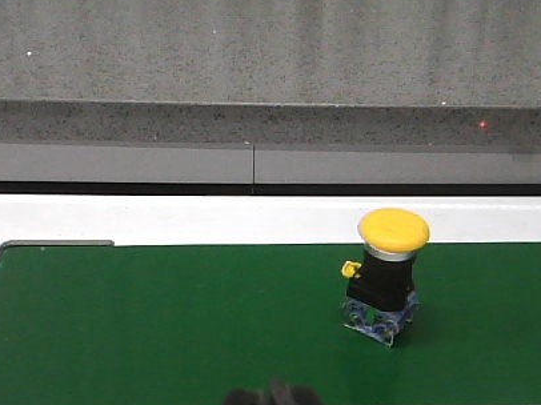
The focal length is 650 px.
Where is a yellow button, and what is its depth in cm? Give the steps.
Pixel: (389, 229)
Edges: (360, 230), (428, 230)
Span in pixels = 428 − 360 = 68 px
Physical span ≈ 3.5 cm
Distance = focal length × physical span ÷ span in pixels = 650 × 3.5 ÷ 68 = 33.5 cm
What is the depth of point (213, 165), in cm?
62.6
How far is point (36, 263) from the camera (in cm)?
43.7
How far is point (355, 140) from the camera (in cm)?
60.7
